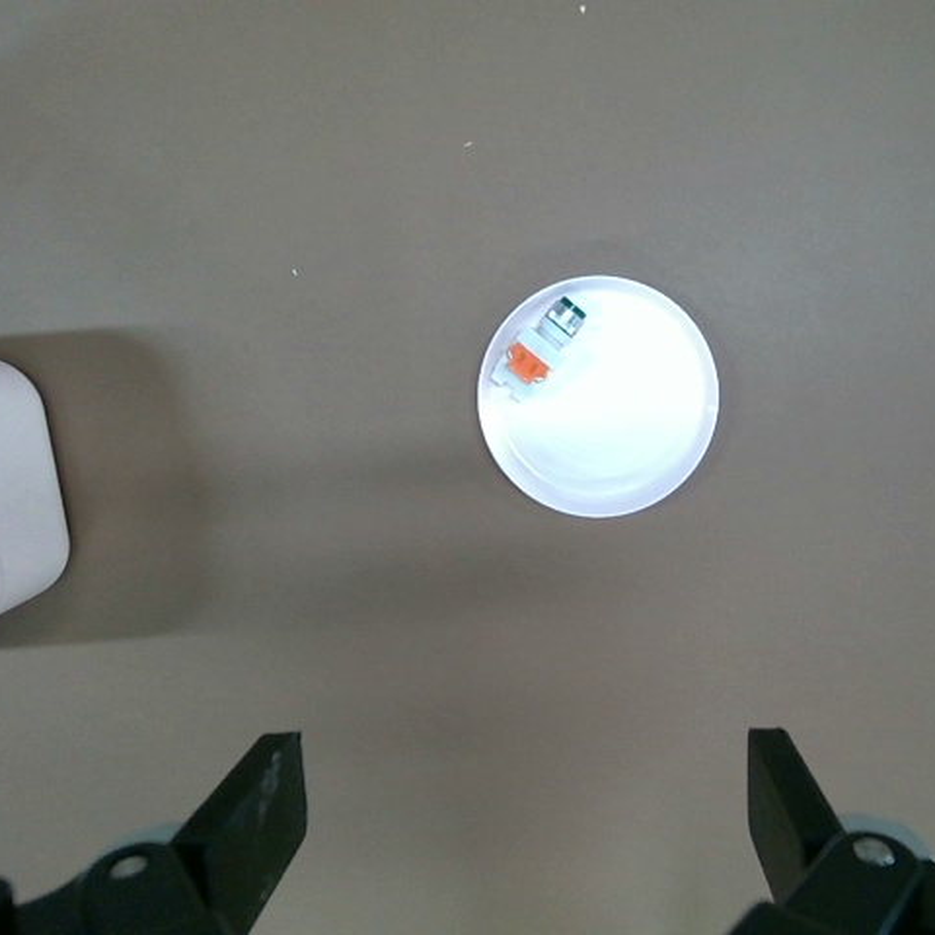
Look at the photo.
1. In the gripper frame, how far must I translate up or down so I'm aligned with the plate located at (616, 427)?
Up by 4.3 cm.
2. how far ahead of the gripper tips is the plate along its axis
44.0 cm.
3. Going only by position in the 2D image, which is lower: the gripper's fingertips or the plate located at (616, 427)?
The gripper's fingertips.
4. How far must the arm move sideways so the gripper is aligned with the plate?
Right by 4.7 cm.
